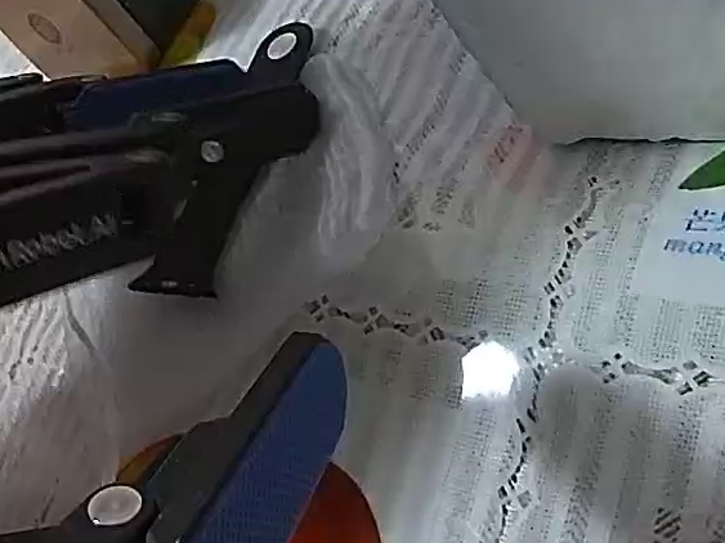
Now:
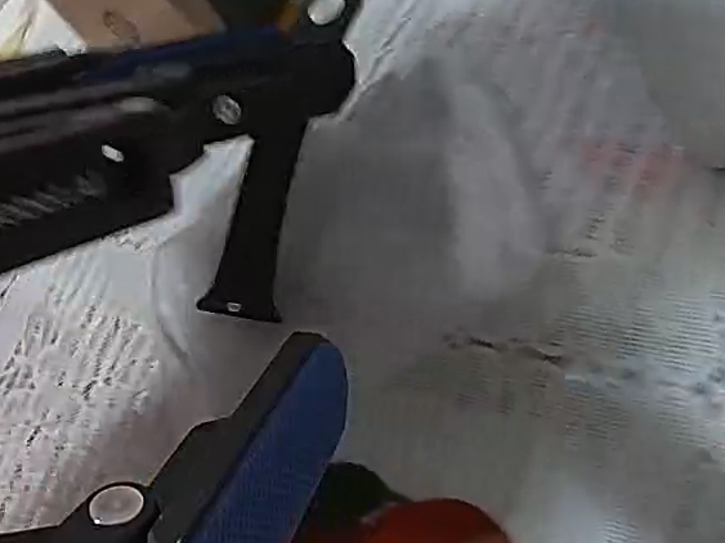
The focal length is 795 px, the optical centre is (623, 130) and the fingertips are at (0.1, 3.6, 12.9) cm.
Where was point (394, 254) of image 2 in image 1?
[279, 234]
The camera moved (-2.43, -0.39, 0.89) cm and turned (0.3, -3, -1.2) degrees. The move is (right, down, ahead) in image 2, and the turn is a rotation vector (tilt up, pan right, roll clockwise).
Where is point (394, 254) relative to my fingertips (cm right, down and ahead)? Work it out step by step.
Match in image 1: (279, 234)
Lens distortion: too large to triangulate
Depth ≈ 17.8 cm
Right of the camera ≈ -5.3 cm
Down from the camera ≈ 2.9 cm
From the fingertips = (right, down, depth) - fingertips = (-5.3, 2.9, 17.8) - (0.1, 3.6, 12.9) = (-5.4, -0.7, 4.9) cm
Between the fingers? no
